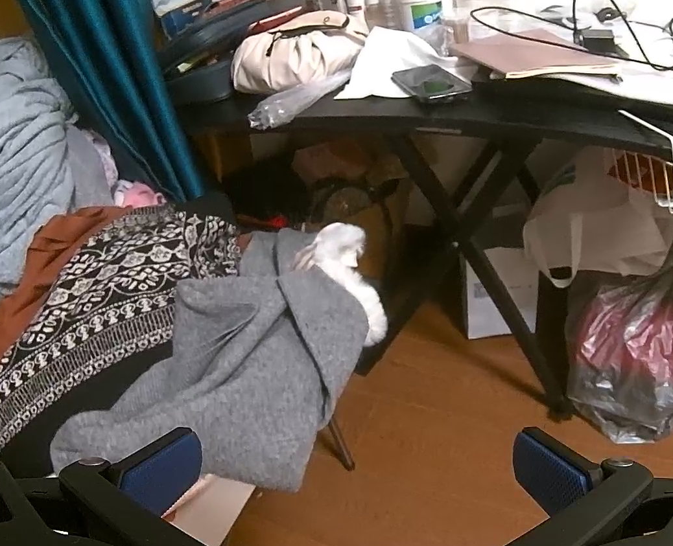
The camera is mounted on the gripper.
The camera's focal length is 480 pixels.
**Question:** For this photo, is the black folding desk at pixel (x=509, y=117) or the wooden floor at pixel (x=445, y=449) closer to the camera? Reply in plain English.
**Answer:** Between the black folding desk at pixel (x=509, y=117) and the wooden floor at pixel (x=445, y=449), the one that comes first in depth is the black folding desk.

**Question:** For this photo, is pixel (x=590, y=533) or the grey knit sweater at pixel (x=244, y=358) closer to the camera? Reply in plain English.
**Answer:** Between pixel (x=590, y=533) and the grey knit sweater at pixel (x=244, y=358), the one that comes first in depth is pixel (x=590, y=533).

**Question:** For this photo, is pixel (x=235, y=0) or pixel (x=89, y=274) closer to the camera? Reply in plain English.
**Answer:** Between pixel (x=235, y=0) and pixel (x=89, y=274), the one that comes first in depth is pixel (x=89, y=274).

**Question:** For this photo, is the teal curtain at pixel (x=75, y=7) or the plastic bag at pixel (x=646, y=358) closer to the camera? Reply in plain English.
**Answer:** Between the teal curtain at pixel (x=75, y=7) and the plastic bag at pixel (x=646, y=358), the one that comes first in depth is the teal curtain.

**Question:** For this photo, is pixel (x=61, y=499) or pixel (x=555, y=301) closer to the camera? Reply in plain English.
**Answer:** Between pixel (x=61, y=499) and pixel (x=555, y=301), the one that comes first in depth is pixel (x=61, y=499).

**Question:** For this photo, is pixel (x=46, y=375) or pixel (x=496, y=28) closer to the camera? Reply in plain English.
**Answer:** Between pixel (x=46, y=375) and pixel (x=496, y=28), the one that comes first in depth is pixel (x=46, y=375).

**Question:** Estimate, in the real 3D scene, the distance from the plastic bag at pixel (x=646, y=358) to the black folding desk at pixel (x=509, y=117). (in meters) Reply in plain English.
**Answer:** Measured point to point, the plastic bag at pixel (x=646, y=358) and the black folding desk at pixel (x=509, y=117) are 0.551 m apart.

